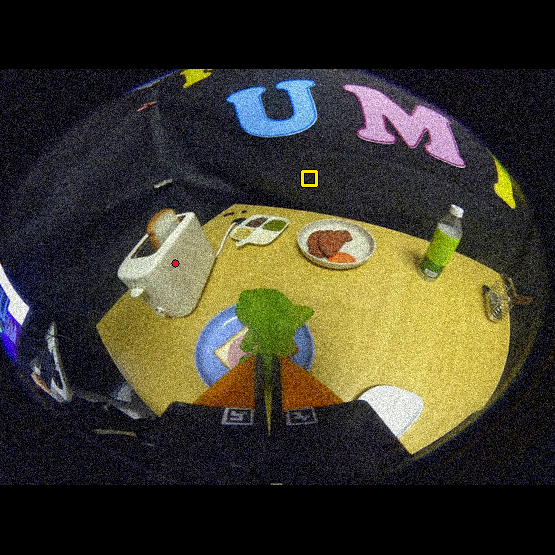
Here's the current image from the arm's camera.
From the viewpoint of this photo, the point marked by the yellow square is 56 centimeters away.
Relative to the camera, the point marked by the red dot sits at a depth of 32 centimeters.
